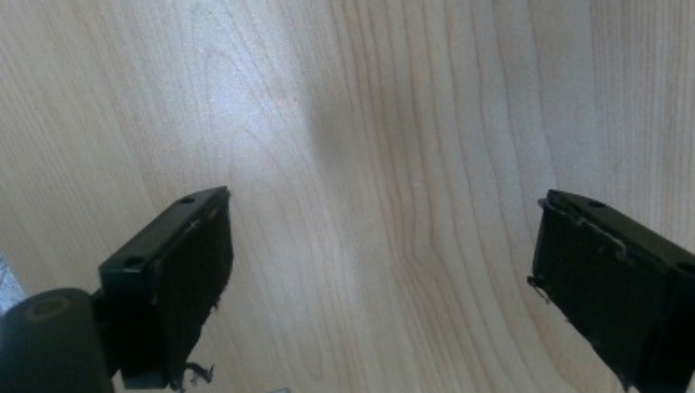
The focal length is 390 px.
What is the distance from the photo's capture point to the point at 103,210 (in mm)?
165

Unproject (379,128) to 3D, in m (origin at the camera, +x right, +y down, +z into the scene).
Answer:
(0.012, -0.026, 0.149)

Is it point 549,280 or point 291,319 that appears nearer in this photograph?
point 549,280

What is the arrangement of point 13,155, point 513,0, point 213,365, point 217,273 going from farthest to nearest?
point 213,365, point 13,155, point 513,0, point 217,273

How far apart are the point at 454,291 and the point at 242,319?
0.318 feet

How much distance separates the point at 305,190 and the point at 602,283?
0.352ft

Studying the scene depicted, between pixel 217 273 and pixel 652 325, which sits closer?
pixel 652 325

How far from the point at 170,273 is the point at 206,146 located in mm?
95

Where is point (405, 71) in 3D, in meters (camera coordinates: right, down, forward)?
(0.021, -0.045, 0.141)

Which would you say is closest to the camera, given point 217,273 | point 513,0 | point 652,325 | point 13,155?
point 652,325

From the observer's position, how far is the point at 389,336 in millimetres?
182

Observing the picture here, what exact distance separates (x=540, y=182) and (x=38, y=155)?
0.663ft

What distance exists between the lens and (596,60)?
137 millimetres

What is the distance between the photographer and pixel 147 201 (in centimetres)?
16.3

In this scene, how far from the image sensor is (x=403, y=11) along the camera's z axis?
13.4 centimetres

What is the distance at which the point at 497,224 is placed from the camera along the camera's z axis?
160 mm

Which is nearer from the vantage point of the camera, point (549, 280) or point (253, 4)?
point (549, 280)

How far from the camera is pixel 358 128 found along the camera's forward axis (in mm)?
149

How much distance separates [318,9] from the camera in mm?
135

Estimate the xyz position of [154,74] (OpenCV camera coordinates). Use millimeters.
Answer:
(-72, -46, 145)

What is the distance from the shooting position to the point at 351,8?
0.135m

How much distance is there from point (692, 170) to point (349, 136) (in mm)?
131

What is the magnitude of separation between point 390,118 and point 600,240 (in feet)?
0.285
